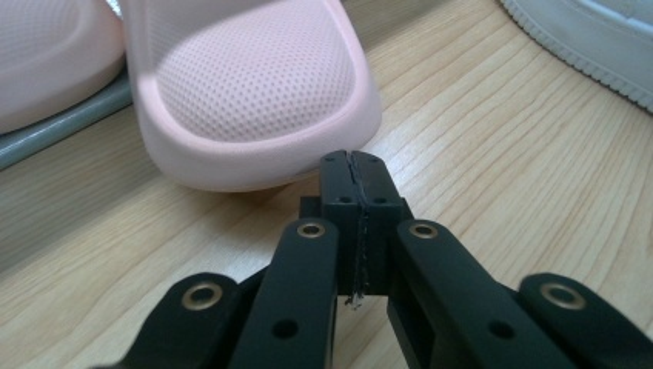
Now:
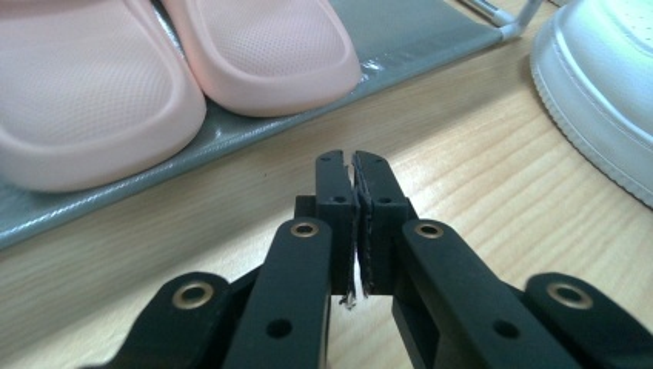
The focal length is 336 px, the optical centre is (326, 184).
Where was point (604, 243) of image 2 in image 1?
[561, 127]
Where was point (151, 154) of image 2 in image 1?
[68, 87]
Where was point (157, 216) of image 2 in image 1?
[94, 155]
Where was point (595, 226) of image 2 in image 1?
[551, 112]
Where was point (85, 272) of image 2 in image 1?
[22, 217]
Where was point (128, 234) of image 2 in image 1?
[64, 176]
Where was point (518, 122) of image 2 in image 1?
[471, 20]
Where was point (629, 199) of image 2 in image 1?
[587, 82]
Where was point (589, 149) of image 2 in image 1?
[545, 37]
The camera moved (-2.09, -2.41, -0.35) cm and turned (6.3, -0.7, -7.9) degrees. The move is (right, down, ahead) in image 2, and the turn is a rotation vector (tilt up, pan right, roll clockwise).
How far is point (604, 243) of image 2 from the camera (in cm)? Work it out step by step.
Same point in image 1: (561, 127)
Lens distortion: small
With the camera's turn undone = (561, 127) rotated by (-6.3, 0.7, 7.9) degrees = (569, 197)
Parallax in y = 197 - 243 = -46 px
Pixels from centre = 197 - 184 = 13 px
Depth = (focal length · move down - pixels from centre · move ahead) / parallax = (336 · (-2.41) - 13 · (-0.35)) / (-46) = (-809.76 - (-4.55)) / (-46) = -805.21 / (-46) = 17.5 cm
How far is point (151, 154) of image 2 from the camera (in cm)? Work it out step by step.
Same point in image 1: (68, 87)
Lens distortion: small
With the camera's turn undone = (68, 87) rotated by (-6.3, 0.7, 7.9) degrees = (95, 94)
Parallax in y = 94 - 154 = -60 px
Pixels from centre = 94 - 184 = -90 px
Depth = (focal length · move down - pixels from centre · move ahead) / parallax = (336 · (-2.41) - (-90) · (-0.35)) / (-60) = (-809.76 - 31.5) / (-60) = -841.26 / (-60) = 14.0 cm
